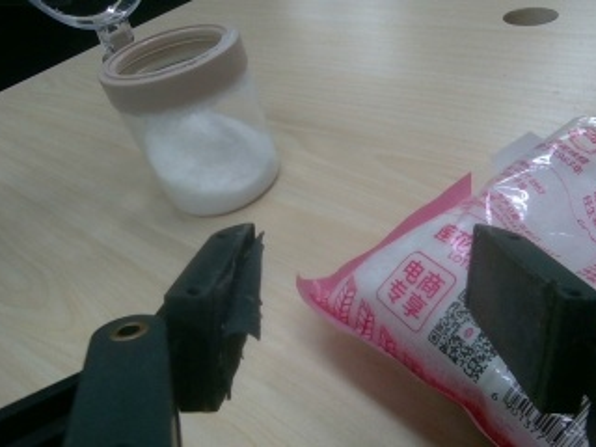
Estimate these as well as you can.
Q: The point at (38, 168) closer than the open jar? Reply YES or NO. Write NOT_FOUND for anything that's not in the picture.
A: NO.
